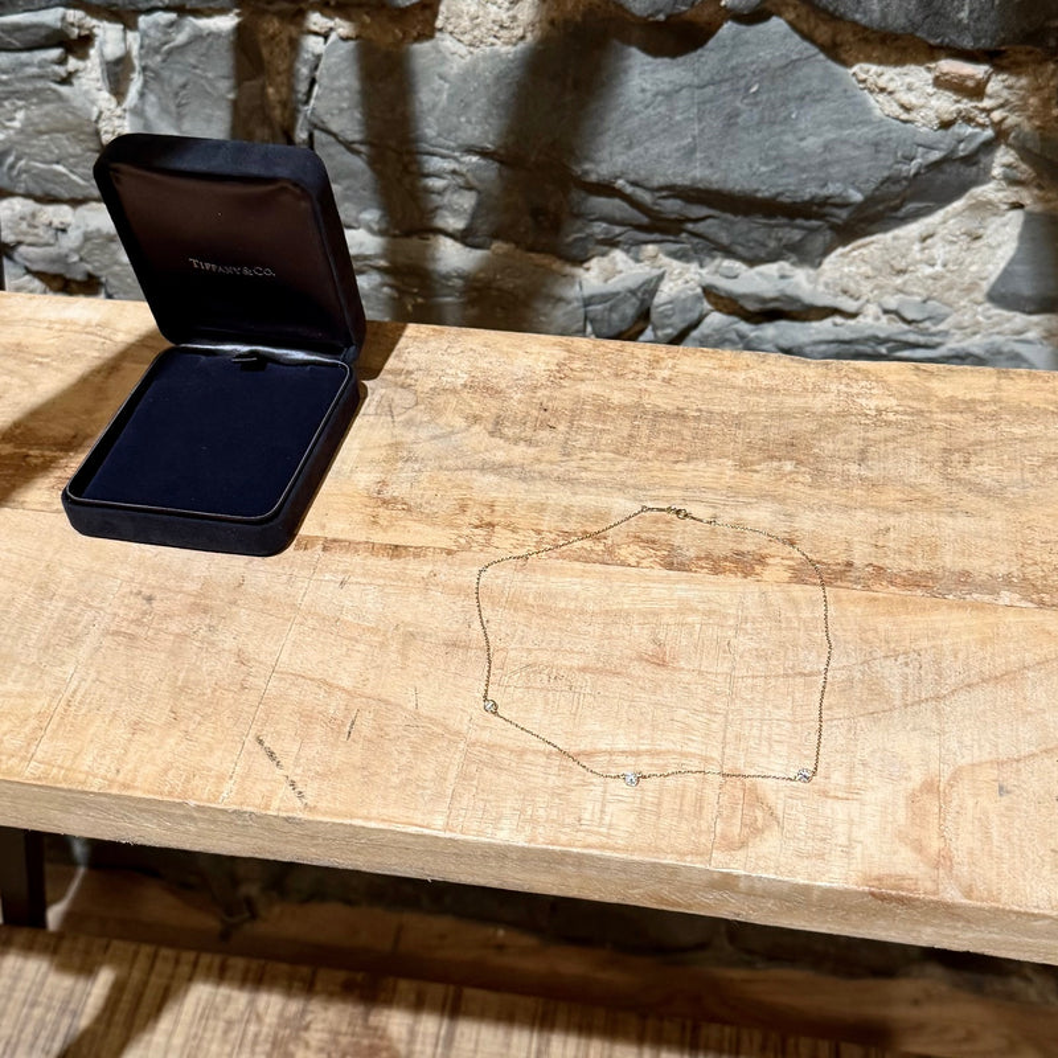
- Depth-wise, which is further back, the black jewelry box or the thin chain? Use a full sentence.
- Measured from the camera, the farther of the black jewelry box and the thin chain is the black jewelry box.
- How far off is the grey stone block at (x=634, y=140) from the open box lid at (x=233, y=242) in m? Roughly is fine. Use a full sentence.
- The open box lid at (x=233, y=242) and the grey stone block at (x=634, y=140) are 0.20 m apart.
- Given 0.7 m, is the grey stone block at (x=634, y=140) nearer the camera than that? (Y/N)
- N.
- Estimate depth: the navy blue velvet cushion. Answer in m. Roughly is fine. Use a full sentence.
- The estimated depth of the navy blue velvet cushion from the camera is 0.74 m.
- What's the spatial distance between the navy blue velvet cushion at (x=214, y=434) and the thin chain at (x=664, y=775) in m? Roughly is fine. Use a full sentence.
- The distance from the navy blue velvet cushion at (x=214, y=434) to the thin chain at (x=664, y=775) is 0.22 m.
